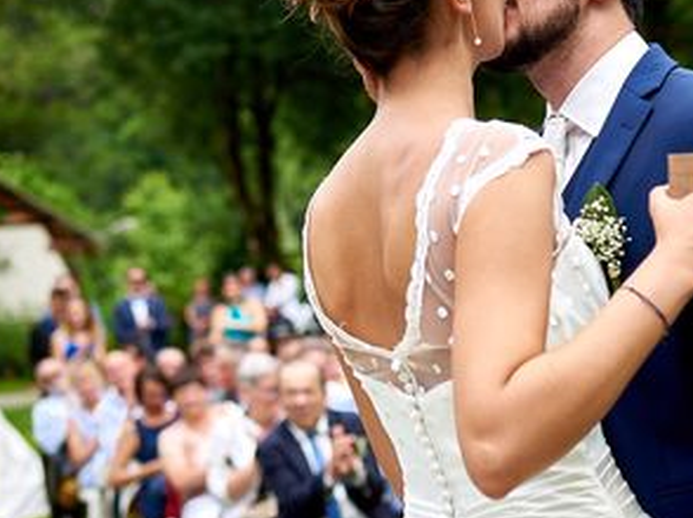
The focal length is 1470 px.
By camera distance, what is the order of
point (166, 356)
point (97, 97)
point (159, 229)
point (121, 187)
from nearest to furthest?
point (166, 356) < point (97, 97) < point (159, 229) < point (121, 187)

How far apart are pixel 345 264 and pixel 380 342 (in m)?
0.11

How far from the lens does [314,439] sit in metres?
7.55

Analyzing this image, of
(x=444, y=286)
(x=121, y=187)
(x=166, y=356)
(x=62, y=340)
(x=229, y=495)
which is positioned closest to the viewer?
(x=444, y=286)

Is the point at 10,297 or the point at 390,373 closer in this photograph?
the point at 390,373

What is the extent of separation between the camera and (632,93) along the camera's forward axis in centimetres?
225

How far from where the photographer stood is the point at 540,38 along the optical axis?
7.60 ft

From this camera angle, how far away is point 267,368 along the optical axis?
837 centimetres

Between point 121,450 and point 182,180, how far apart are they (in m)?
33.7

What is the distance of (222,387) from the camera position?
1041 cm

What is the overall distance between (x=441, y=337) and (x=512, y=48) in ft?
2.13

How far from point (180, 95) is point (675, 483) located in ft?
73.5

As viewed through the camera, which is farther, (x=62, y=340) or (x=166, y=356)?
(x=62, y=340)

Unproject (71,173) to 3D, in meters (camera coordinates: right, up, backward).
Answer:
(-8.57, 2.69, -45.58)

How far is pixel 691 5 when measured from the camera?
63.3 feet

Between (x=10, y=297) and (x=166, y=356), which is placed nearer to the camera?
(x=166, y=356)

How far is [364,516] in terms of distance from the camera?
748cm

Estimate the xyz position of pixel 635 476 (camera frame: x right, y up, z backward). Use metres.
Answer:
(0.42, -0.32, -2.16)

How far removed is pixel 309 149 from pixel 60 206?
21.5 meters

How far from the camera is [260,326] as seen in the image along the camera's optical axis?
15.2 metres

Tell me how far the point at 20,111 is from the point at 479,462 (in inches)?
1047

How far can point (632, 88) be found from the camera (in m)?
2.26

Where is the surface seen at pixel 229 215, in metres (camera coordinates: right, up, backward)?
(-2.86, 1.07, -35.97)
